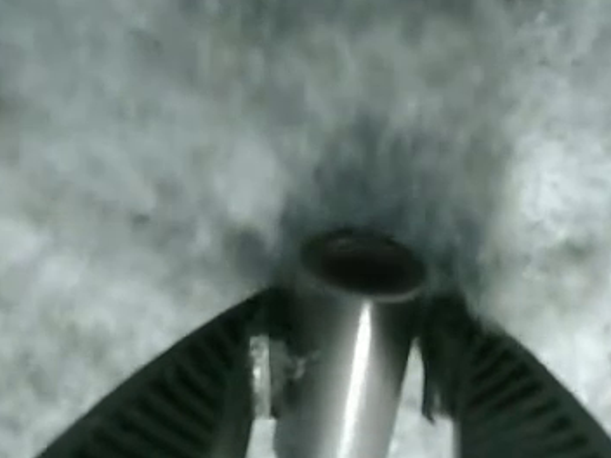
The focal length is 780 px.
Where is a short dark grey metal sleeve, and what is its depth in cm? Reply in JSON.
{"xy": [353, 318], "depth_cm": 10.2}
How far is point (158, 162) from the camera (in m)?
0.10
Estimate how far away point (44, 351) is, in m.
0.12
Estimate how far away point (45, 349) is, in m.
0.12
